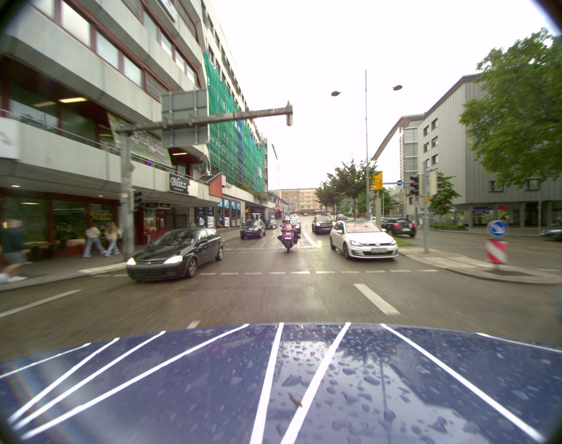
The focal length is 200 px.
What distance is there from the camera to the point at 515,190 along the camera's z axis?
2647cm

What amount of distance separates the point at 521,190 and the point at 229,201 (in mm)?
39026

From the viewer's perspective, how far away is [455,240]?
12.8 metres

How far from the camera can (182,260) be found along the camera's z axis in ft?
17.1

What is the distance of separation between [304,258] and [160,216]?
42.6 ft

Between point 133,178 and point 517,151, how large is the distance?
28.2m

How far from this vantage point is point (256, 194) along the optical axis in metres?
37.3

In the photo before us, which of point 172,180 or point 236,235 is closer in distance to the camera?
point 172,180

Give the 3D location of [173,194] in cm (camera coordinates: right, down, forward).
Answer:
(-660, -179, 1202)

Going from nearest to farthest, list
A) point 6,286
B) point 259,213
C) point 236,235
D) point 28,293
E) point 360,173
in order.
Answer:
point 28,293 < point 6,286 < point 360,173 < point 236,235 < point 259,213

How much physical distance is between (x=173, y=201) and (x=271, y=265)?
8.74 metres

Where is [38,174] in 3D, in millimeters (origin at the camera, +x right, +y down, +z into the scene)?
(-7679, -1562, 6231)

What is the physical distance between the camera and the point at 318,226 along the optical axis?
60.2 ft

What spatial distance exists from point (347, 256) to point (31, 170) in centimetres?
1049

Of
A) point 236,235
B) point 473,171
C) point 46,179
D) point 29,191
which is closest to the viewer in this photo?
point 46,179

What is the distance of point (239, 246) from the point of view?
13.2 m

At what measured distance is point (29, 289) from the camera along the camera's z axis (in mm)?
5455

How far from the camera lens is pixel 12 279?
5.63 meters

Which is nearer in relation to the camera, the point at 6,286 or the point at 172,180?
the point at 6,286

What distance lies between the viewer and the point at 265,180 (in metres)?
62.8

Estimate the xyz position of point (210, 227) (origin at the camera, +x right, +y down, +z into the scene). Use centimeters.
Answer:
(-778, 36, 2151)

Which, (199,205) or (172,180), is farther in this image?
(199,205)

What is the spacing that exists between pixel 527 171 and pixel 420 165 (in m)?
19.2
